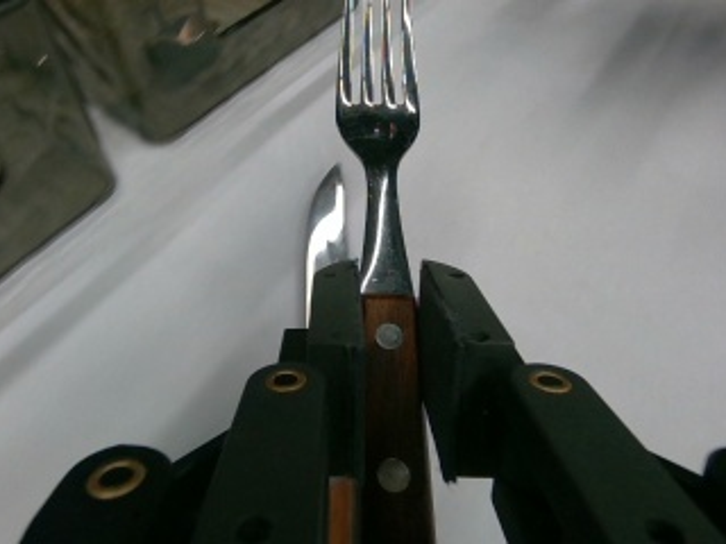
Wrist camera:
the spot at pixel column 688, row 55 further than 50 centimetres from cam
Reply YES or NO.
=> NO.
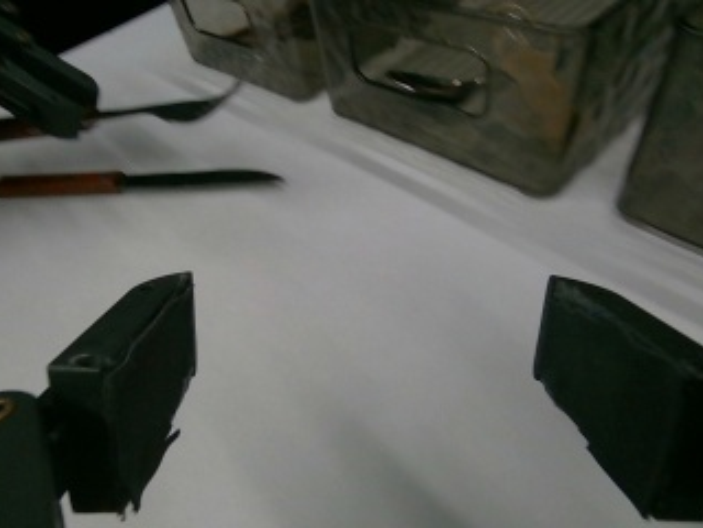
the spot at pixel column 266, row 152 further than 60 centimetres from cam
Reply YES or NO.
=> NO.
